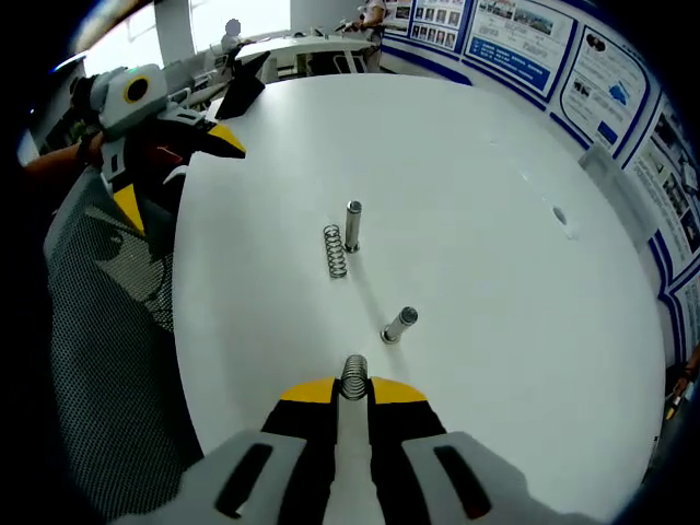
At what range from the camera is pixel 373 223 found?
239 millimetres

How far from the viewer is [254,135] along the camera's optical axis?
322mm

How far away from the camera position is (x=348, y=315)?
193 millimetres

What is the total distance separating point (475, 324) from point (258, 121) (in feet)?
1.550

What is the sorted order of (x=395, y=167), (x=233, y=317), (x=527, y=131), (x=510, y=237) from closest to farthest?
(x=233, y=317) < (x=510, y=237) < (x=395, y=167) < (x=527, y=131)

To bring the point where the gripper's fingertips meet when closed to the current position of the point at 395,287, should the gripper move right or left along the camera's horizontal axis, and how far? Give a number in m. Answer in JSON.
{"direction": "right", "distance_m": 0.034}

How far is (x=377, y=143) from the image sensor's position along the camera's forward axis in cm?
31.5

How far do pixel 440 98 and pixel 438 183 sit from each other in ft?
1.361

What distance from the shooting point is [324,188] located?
10.24 inches

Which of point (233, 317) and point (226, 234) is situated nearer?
point (233, 317)

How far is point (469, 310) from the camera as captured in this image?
20.0 cm

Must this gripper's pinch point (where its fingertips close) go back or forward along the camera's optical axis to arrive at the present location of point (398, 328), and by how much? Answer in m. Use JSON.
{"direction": "forward", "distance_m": 0.024}

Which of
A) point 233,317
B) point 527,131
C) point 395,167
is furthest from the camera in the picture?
point 527,131

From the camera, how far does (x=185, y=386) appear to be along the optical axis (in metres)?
0.148

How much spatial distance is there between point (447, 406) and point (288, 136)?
0.412 m

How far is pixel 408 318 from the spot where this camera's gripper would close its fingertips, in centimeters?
4.4

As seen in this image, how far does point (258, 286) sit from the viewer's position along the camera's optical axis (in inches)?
7.85

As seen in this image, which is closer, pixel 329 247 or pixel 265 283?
pixel 265 283

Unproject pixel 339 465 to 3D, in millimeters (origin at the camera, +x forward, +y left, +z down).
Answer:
(133, 11, 154)

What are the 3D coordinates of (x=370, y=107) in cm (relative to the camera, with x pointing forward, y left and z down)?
(38.6, -3.3, -33.0)

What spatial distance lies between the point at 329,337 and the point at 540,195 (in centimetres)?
43.6

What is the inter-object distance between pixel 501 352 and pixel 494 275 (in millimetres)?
86

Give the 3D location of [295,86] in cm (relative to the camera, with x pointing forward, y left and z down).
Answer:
(45.2, 15.2, -48.0)

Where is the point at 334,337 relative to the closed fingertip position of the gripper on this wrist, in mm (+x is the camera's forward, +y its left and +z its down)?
(58, 20, -6)

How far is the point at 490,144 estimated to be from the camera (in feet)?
1.205

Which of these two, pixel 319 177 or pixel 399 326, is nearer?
pixel 399 326

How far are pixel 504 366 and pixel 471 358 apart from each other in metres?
0.042
